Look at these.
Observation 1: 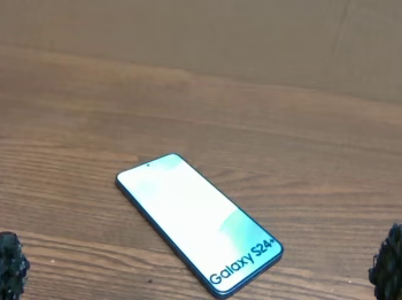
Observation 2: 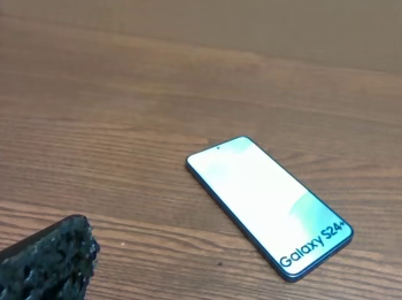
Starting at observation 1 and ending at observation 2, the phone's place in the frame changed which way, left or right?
Right

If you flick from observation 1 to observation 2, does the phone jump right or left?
Right

